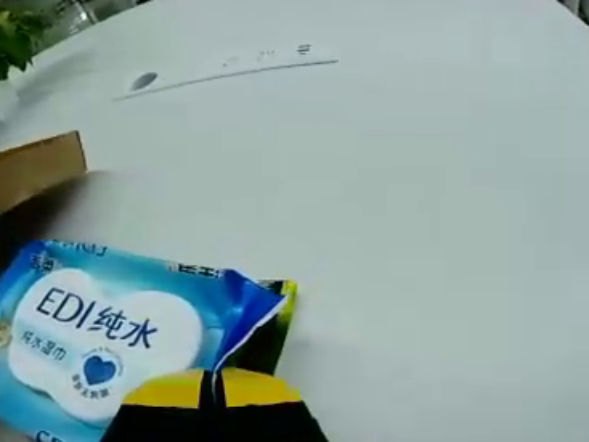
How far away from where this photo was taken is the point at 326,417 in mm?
137

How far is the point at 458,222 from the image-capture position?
0.185 metres

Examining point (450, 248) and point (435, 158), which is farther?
point (435, 158)

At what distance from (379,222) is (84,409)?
18.0cm

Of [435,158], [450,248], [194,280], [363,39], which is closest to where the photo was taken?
[194,280]

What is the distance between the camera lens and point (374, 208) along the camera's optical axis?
0.664 feet

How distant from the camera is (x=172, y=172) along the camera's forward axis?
0.845 ft

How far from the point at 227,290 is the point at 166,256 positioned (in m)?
0.084

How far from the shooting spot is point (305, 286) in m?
0.180

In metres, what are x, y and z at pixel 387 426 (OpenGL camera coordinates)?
(0.048, -0.091, -0.130)

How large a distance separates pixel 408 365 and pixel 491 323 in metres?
0.050

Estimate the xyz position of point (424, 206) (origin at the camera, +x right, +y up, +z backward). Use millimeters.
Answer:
(80, 9, -196)

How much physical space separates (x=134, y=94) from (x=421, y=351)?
0.411 m

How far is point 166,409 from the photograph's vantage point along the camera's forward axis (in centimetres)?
7.6

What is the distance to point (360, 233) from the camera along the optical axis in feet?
0.635

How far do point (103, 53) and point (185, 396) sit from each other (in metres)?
0.699

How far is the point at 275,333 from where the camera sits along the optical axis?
156mm

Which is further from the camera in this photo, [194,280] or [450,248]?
[450,248]

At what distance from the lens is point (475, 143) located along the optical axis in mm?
218

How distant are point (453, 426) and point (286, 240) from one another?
139 millimetres

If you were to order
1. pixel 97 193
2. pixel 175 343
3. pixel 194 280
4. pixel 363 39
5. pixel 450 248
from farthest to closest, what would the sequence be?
1. pixel 363 39
2. pixel 97 193
3. pixel 450 248
4. pixel 194 280
5. pixel 175 343

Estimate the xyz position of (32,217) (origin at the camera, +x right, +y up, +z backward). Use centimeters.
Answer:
(-26.0, 0.3, -26.7)

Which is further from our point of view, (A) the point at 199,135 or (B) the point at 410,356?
(A) the point at 199,135
